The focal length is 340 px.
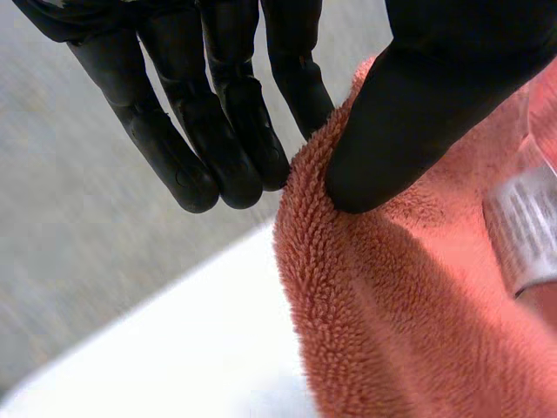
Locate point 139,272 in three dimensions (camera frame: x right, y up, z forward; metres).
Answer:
(-0.272, -0.117, 0.662)

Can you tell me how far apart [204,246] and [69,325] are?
28.5 cm

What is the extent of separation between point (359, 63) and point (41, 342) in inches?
34.67

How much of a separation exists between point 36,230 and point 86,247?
0.270ft

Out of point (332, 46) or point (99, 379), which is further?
point (332, 46)

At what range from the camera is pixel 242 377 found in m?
0.422

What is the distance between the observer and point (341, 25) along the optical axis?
0.771 meters

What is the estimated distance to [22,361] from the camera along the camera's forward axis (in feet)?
1.989

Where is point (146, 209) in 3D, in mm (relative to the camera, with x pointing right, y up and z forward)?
(-252, 5, 647)

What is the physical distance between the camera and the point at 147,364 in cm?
50.1

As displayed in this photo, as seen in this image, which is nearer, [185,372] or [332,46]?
[185,372]

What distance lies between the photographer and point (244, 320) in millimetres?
503

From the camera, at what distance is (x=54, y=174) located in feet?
1.869

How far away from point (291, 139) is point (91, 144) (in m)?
0.397

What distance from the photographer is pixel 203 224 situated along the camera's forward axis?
703 millimetres

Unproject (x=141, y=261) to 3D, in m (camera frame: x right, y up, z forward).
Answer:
(-0.267, -0.097, 0.660)

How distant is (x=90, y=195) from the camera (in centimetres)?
60.0

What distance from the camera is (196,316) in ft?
1.827

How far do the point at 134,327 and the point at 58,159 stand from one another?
317 mm

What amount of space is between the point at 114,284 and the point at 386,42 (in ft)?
2.706
